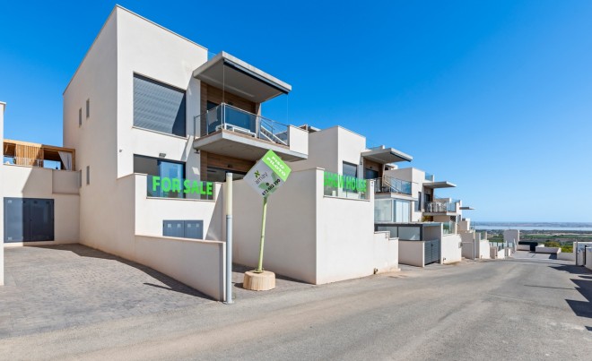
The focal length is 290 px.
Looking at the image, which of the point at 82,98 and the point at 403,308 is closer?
the point at 403,308

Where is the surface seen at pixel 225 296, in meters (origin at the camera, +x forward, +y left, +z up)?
(7.46, 1.83, -3.03)

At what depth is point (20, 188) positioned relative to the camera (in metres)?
13.9

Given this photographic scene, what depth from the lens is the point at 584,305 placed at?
8562 mm

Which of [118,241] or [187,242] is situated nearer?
[187,242]

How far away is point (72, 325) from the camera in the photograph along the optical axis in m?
5.50

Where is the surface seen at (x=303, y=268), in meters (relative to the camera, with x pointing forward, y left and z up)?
(10.57, -0.28, -3.23)

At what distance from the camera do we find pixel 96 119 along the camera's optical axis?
46.8 ft

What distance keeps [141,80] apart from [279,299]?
11549mm

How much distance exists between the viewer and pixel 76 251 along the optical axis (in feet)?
40.7

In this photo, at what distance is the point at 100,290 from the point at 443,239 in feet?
73.5

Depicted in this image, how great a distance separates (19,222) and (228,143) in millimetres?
10638

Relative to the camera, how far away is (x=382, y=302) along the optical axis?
8031 mm

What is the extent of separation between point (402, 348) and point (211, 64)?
45.3ft

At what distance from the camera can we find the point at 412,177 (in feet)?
103

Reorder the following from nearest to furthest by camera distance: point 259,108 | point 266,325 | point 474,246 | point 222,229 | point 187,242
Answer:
point 266,325 → point 187,242 → point 222,229 → point 259,108 → point 474,246

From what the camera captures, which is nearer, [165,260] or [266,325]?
[266,325]

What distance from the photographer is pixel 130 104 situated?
1268 centimetres

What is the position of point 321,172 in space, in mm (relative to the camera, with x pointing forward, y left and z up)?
(10586, -942, 297)

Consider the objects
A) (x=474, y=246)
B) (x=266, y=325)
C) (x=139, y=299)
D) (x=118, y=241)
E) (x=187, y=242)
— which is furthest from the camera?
(x=474, y=246)

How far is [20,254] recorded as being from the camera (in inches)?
445

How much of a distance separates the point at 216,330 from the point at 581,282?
1764 centimetres

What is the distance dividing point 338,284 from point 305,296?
8.02 feet
